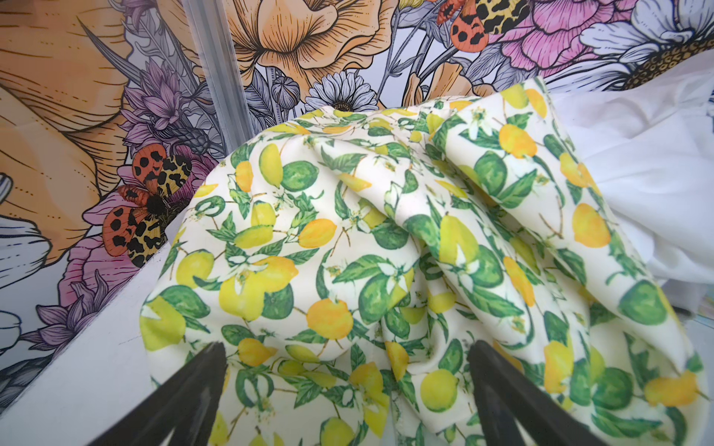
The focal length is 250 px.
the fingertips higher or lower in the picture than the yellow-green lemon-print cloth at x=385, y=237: lower
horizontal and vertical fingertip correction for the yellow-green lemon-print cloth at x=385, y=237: 2.1 cm to the right; 1.8 cm up
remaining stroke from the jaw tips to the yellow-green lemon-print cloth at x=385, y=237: 5.2 cm
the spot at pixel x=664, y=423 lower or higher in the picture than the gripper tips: lower
